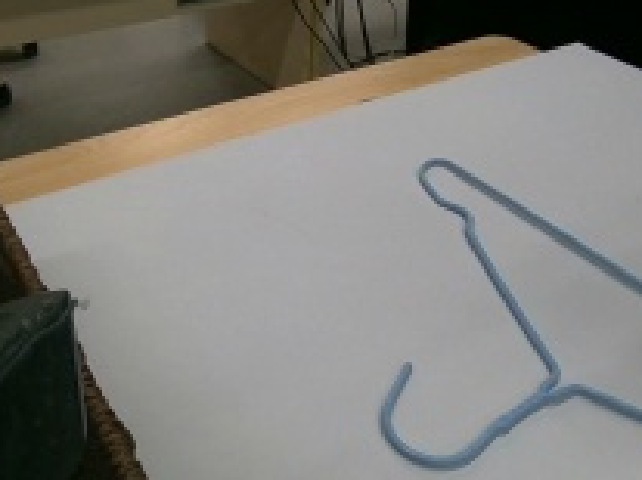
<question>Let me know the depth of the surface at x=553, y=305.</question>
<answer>It's about 0.388 m away.</answer>
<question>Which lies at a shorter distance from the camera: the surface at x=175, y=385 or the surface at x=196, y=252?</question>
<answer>Should be the surface at x=175, y=385.</answer>
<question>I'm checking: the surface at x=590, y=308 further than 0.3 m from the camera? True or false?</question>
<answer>True</answer>
